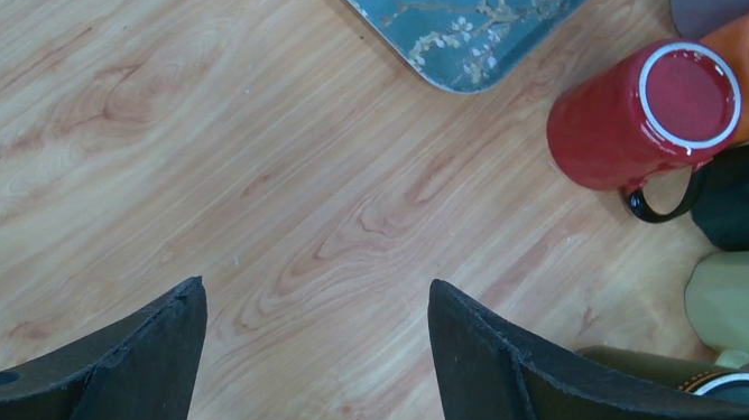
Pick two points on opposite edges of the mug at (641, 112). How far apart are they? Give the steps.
Actual span ≈ 7.6 cm
Opposite edges: (615, 66), (673, 168)
Apparent span = √((673 - 615)² + (168 - 66)²) = 117 px
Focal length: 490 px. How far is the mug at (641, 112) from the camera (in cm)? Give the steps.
Distance = focal length × actual span / apparent span = 490 × 7.6 / 117 = 31.8 cm
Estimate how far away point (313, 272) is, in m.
0.347
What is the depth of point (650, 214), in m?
0.366
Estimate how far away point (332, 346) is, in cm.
34.3
